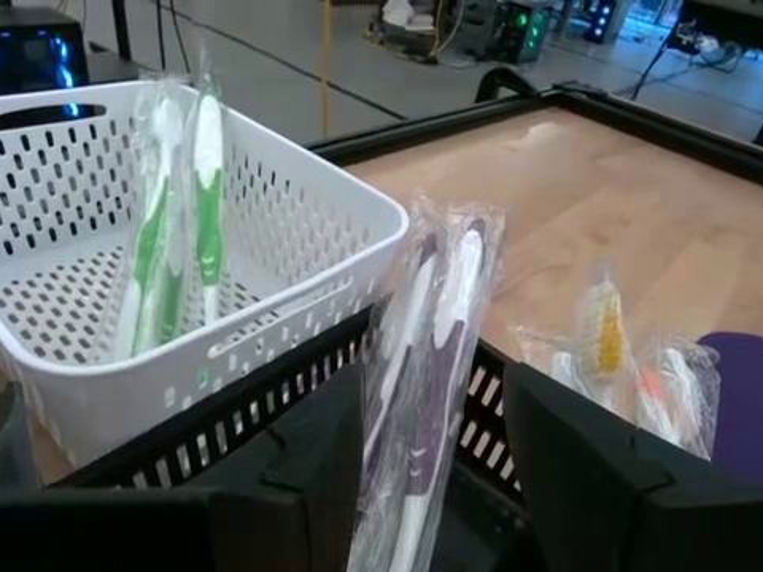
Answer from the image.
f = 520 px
I'm aiming for the toothbrush located at (455, 304): left or right from here?
Right.
What's the approach distance from the fingertips to the toothbrush located at (455, 304)?
About 7.6 cm.
